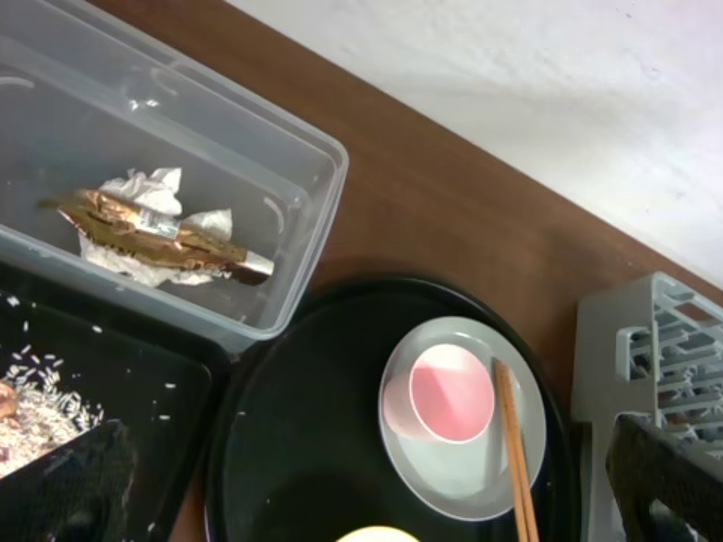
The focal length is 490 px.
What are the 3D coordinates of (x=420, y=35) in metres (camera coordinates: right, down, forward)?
(0.066, -0.260, 0.536)

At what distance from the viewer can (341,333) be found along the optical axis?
18.36 inches

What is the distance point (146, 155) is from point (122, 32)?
0.342ft

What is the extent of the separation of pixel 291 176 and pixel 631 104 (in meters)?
0.387

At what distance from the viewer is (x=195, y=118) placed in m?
0.442

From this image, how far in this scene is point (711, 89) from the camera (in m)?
0.496

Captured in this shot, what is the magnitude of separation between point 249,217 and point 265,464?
22.0 centimetres

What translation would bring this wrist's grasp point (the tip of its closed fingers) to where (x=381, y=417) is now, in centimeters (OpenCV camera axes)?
(1.7, 9.9, 34.7)

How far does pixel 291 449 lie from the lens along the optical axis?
412mm

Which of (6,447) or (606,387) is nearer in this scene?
(6,447)

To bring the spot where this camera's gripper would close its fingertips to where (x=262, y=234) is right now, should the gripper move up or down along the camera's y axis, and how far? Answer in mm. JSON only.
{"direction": "up", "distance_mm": 69}

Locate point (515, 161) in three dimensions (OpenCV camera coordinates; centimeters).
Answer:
(20.8, -14.7, 65.2)

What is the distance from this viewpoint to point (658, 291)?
531mm

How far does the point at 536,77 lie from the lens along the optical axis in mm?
540

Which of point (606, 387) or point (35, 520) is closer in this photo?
point (35, 520)

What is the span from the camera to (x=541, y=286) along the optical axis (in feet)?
1.971

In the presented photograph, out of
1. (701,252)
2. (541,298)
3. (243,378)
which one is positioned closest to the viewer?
(243,378)

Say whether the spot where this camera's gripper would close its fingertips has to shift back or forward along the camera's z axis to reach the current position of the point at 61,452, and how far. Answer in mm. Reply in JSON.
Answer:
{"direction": "back", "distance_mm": 17}

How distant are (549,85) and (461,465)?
0.421 meters

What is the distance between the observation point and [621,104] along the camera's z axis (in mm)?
539

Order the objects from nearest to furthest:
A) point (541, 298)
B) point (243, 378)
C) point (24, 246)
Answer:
point (24, 246), point (243, 378), point (541, 298)

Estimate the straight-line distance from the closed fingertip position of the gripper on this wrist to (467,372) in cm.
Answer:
31.4

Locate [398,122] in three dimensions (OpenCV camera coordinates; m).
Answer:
(0.046, -0.183, 0.602)

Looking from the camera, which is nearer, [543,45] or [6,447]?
[6,447]

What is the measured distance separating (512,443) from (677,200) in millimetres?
410

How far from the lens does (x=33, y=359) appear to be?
356mm

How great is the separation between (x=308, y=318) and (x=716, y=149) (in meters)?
0.509
